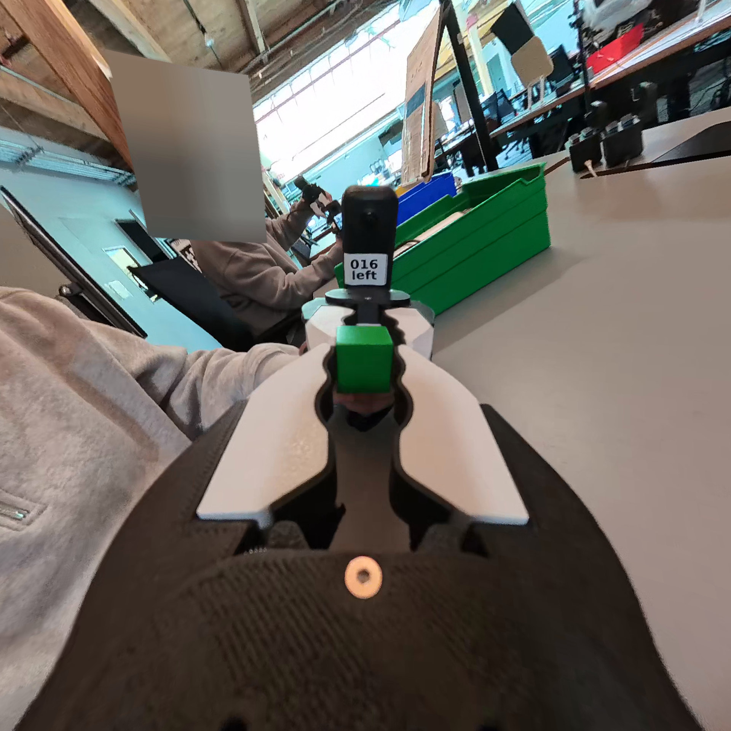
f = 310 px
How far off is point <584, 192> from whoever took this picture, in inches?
19.9 inches
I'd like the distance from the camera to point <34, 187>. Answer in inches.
132.4 inches
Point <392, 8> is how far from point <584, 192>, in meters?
6.802 meters
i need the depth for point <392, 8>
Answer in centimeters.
478.6 centimeters
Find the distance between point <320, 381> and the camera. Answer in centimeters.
10.3 centimeters
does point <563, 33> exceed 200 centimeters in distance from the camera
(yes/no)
yes
